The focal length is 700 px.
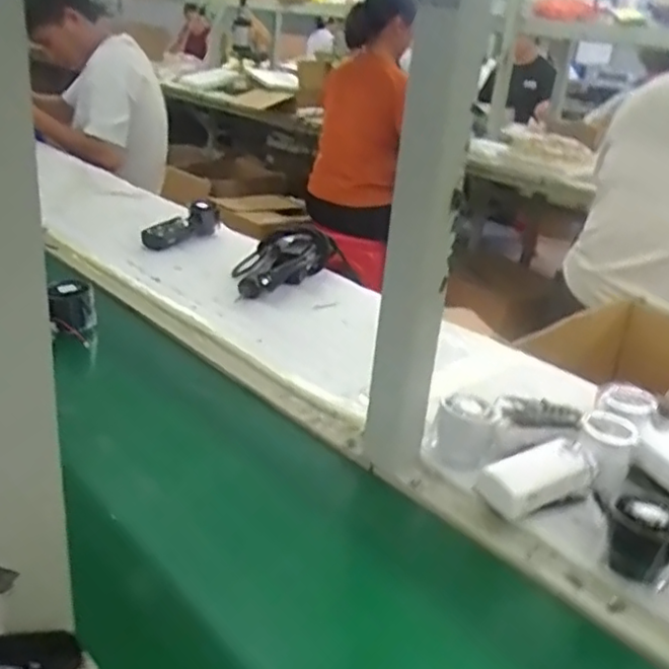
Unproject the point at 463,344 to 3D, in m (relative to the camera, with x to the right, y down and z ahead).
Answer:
(0.161, 0.012, 0.872)

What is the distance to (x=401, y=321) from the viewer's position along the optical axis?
23.31 inches

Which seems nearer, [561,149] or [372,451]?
[372,451]

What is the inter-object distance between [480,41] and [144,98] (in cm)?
161.1

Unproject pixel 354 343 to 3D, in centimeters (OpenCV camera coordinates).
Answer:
(2.5, 1.1, 89.8)

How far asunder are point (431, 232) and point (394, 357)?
11.5 centimetres

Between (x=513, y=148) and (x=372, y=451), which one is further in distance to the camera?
(x=513, y=148)

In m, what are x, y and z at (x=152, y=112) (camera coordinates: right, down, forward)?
(-0.491, -0.601, 1.893)

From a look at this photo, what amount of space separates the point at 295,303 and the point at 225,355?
0.149 m

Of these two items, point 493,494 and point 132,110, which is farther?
point 132,110

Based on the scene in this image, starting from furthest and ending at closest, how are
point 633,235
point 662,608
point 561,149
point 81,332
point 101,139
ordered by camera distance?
point 561,149 → point 101,139 → point 633,235 → point 81,332 → point 662,608

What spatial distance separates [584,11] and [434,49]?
2.225 meters

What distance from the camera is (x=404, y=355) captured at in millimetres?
605

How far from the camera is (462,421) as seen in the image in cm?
63.7

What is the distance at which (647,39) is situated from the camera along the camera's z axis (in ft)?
7.836

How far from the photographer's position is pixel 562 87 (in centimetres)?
269.0

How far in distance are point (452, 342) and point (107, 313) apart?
0.430m

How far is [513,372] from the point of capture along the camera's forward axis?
34.33 inches

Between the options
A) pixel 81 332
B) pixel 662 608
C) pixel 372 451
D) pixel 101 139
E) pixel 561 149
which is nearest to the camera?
pixel 662 608

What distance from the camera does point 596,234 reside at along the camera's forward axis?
171.2 cm

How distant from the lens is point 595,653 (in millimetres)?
573

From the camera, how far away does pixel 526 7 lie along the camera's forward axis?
2.565 m

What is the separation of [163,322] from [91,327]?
9.1 cm
